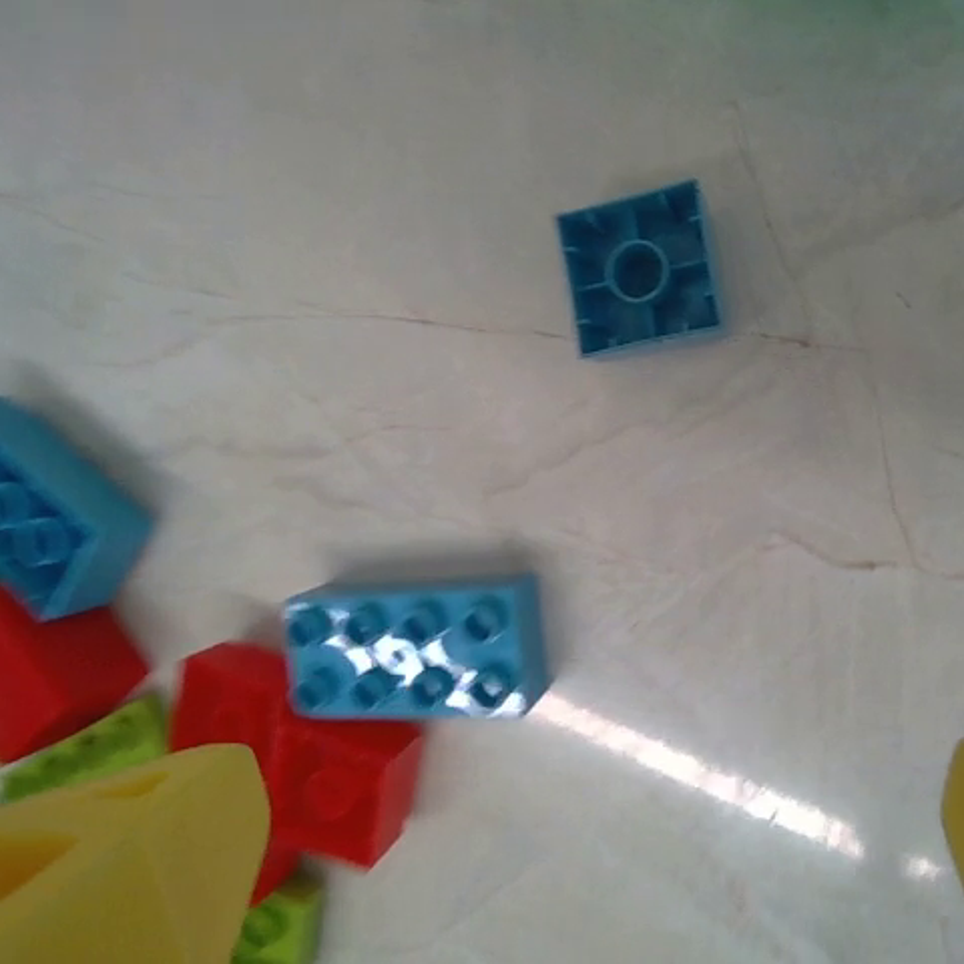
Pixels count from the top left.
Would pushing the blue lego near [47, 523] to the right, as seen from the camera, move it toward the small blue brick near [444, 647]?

yes

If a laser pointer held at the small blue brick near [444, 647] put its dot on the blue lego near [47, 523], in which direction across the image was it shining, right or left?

left

